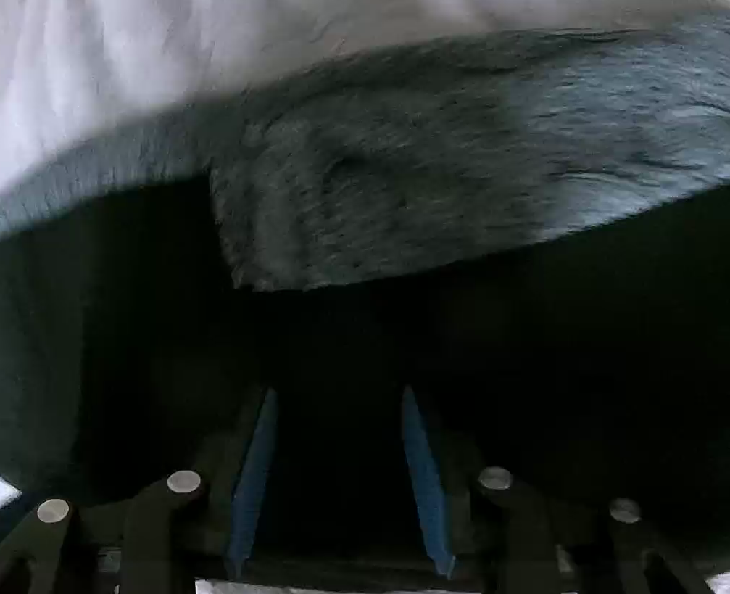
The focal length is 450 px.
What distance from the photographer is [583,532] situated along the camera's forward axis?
0.225 feet

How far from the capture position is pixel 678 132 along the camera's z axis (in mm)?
123

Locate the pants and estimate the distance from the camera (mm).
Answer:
(637, 340), 133 mm

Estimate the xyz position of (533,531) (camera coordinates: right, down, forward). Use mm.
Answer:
(30, 41, 66)

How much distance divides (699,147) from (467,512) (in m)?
0.144

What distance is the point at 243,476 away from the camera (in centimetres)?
8.6

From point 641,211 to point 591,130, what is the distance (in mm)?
33

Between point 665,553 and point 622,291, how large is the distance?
0.096 metres

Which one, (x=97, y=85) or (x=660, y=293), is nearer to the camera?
(x=660, y=293)

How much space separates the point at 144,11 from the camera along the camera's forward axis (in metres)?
0.227

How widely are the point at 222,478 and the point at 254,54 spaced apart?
19.3cm

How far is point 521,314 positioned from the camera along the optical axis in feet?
0.467

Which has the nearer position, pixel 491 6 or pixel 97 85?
pixel 491 6

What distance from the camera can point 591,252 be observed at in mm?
139

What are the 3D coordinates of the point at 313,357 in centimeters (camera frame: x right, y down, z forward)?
(-1.8, 2.1, 15.3)

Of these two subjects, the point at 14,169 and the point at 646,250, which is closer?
the point at 646,250

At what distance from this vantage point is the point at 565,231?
0.461ft

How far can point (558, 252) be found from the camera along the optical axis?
142 mm
